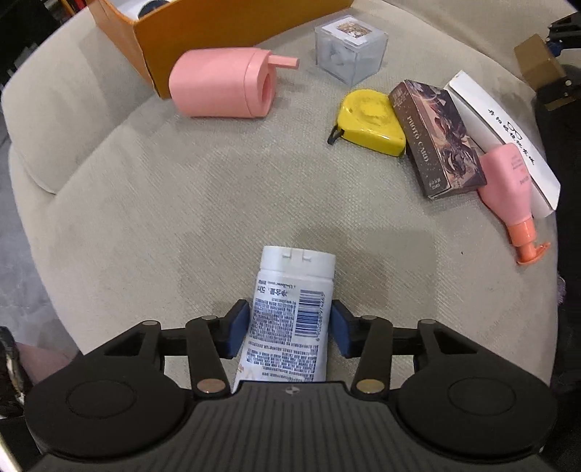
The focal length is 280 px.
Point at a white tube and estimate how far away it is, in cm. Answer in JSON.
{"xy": [291, 291], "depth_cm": 13.3}
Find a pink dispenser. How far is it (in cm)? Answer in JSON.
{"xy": [218, 87], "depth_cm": 16.0}
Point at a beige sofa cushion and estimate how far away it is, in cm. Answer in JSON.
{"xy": [163, 203], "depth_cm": 18.7}
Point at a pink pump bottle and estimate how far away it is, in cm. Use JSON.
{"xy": [508, 185], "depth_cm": 15.0}
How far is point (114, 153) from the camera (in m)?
0.207
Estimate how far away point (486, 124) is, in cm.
17.1
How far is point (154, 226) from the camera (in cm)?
18.3
